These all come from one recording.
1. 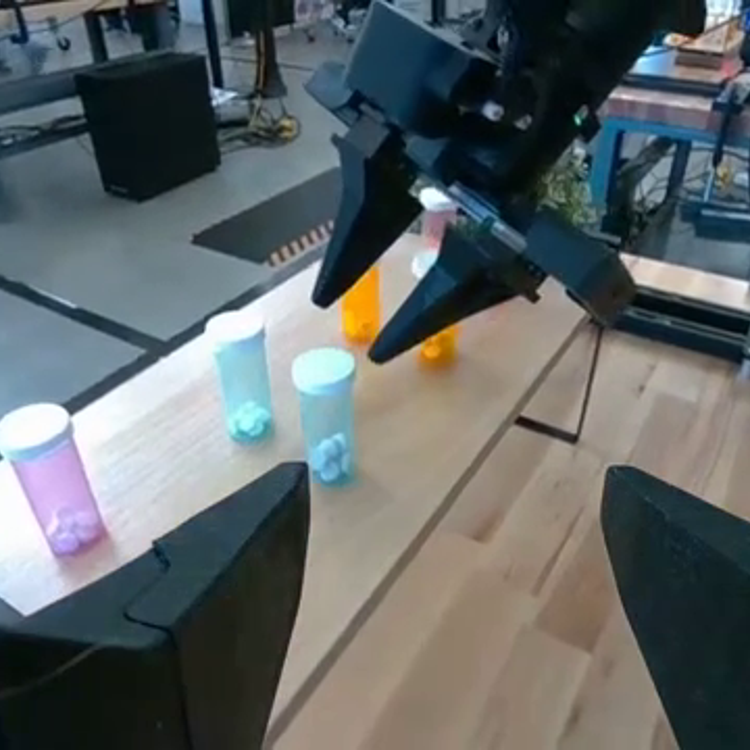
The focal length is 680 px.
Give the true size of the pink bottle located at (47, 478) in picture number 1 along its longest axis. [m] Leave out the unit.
0.062

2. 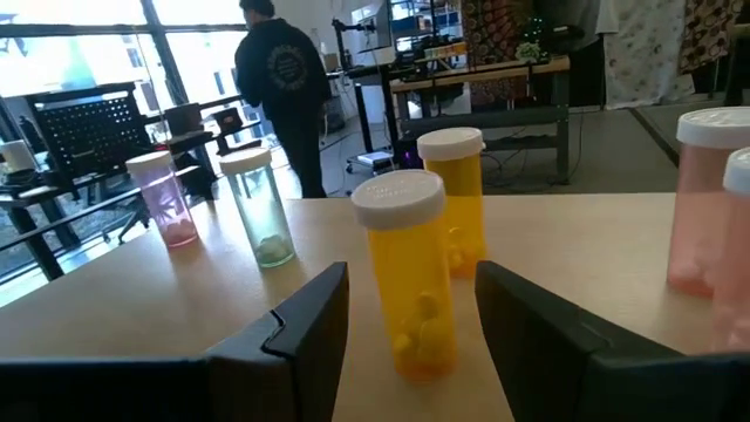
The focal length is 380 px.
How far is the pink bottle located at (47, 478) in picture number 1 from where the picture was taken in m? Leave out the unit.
0.249

